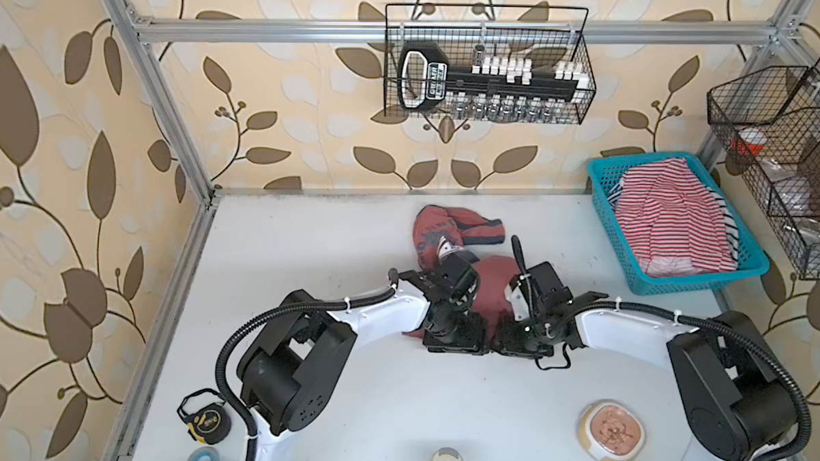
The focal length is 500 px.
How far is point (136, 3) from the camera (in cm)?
91.4
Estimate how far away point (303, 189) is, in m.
1.26
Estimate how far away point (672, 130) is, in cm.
111.7
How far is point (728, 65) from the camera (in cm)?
100.1
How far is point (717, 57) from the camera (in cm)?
99.3
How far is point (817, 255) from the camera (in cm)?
65.7
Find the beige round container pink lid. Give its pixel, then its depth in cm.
(612, 433), 84.0 cm
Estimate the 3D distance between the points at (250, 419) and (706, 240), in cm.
95.8
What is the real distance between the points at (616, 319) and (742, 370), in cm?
14.0
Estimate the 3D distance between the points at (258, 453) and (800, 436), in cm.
54.8
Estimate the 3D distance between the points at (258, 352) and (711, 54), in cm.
100.1
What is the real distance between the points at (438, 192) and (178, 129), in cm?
61.6
